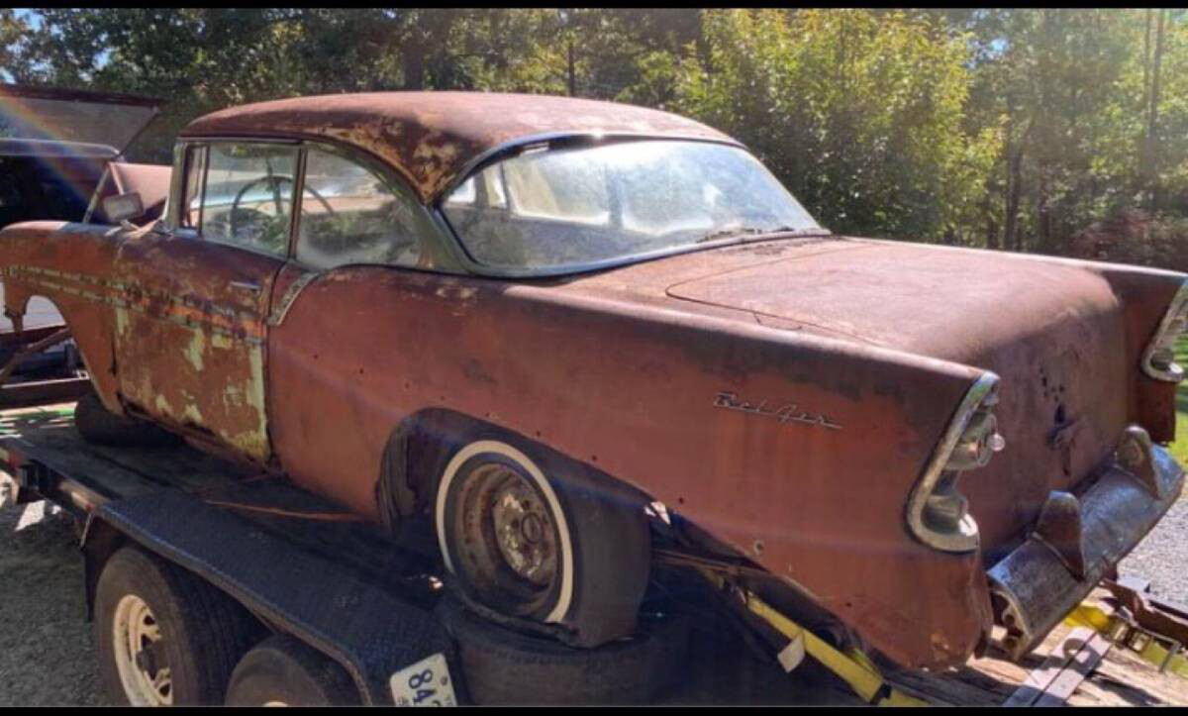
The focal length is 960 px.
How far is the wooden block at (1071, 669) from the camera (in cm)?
280.1
